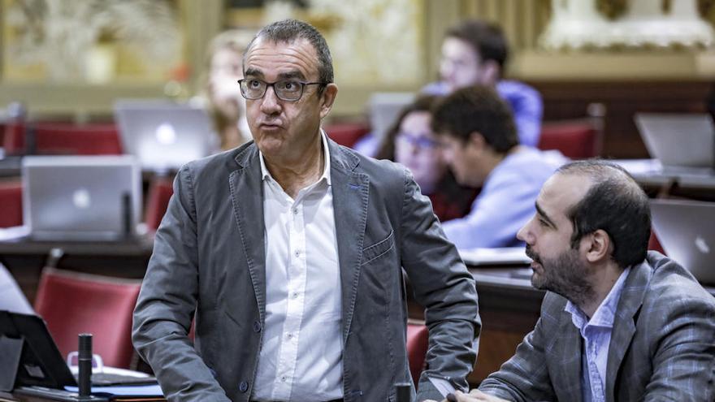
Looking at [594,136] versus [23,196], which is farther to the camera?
[594,136]

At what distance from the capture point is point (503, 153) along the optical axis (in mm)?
9977

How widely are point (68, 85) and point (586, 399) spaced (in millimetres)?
16519

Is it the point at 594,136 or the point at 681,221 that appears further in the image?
the point at 594,136

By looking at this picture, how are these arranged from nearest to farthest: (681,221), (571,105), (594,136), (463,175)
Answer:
(681,221) → (463,175) → (594,136) → (571,105)

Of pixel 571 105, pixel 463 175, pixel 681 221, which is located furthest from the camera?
pixel 571 105

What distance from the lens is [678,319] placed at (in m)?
5.13

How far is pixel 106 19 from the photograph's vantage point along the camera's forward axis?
21.7 m

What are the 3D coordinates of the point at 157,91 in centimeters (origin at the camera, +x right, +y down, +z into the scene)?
(-163, -89, 2139)

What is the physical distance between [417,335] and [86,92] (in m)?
15.4

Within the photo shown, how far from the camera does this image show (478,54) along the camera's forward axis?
1385 centimetres

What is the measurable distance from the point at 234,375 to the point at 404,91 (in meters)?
15.3

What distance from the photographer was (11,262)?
1028 cm

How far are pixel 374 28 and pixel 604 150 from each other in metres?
3.83

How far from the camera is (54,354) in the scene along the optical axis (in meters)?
6.14

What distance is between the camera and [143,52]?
2158cm

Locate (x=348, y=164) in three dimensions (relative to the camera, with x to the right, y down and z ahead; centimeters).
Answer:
(-2, -8, 572)

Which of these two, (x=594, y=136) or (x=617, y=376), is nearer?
(x=617, y=376)

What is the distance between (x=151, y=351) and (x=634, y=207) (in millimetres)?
1022

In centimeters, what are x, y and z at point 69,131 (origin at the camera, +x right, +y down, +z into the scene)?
(-186, -45, 1700)

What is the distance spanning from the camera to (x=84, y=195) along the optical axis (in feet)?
34.5

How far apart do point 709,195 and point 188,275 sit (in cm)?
611

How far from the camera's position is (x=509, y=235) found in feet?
31.4
